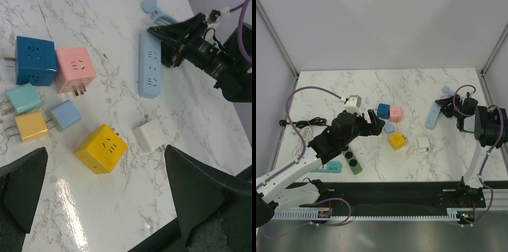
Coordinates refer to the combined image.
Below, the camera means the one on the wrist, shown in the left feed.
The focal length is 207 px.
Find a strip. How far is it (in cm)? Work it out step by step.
Location: (149, 66)
Edges: (139, 64), (160, 64)
Size in pixels = 160 - 139 = 21 px
True size: about 5.2 cm
Depth = focal length * true size / size in pixels = 207 * 5.2 / 21 = 51.3 cm
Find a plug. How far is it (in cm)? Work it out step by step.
Location: (151, 135)
Edges: (144, 123), (156, 149)
Size in pixels = sqrt((156 - 144)^2 + (149 - 123)^2) = 29 px
True size: about 5.8 cm
Depth = focal length * true size / size in pixels = 207 * 5.8 / 29 = 41.4 cm
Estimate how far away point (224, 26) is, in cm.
66.7
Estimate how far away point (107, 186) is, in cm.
38.5
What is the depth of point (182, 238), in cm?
42.6
